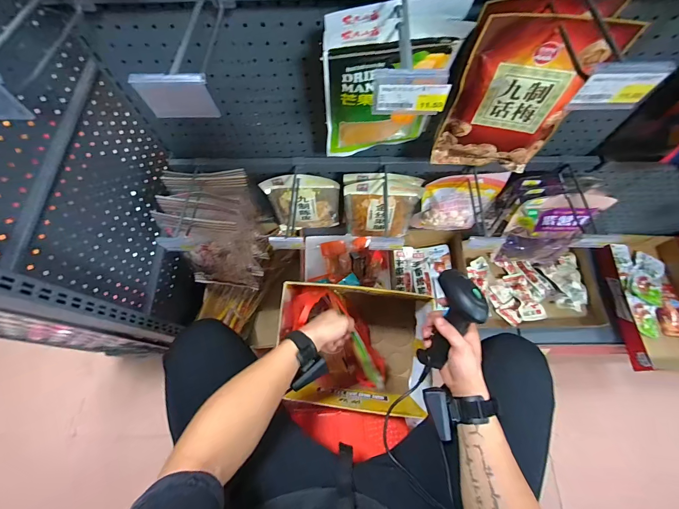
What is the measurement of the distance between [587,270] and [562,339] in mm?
247

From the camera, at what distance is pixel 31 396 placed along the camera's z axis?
1161 mm

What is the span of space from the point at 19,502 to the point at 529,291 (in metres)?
1.879

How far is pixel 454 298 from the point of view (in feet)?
1.562

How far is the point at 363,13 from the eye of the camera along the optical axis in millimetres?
371

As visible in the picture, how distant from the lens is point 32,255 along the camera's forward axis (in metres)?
0.458

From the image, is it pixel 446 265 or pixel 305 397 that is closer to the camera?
pixel 305 397

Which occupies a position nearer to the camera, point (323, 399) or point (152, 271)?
point (323, 399)

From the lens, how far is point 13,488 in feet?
3.562

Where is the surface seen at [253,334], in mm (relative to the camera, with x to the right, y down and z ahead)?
(-251, 233, 911)

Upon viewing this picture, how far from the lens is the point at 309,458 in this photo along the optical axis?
1.547ft

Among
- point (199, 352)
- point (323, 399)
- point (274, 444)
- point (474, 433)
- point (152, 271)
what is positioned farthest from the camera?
point (152, 271)

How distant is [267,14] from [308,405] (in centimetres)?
63.5

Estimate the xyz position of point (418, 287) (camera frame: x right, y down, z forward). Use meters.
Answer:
(0.249, 0.103, 0.986)

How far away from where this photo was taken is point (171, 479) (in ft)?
1.044

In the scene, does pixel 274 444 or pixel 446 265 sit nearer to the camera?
pixel 274 444

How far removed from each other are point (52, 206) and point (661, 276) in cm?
158.6

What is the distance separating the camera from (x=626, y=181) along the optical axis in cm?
78.7

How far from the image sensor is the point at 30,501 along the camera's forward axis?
1.114 metres

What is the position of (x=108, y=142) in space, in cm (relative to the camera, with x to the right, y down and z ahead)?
(-45.8, -22.2, 62.0)

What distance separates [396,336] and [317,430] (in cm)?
35.2

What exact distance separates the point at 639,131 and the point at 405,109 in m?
0.606

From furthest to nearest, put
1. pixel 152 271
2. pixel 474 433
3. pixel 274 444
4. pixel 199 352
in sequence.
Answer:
pixel 152 271 → pixel 199 352 → pixel 274 444 → pixel 474 433
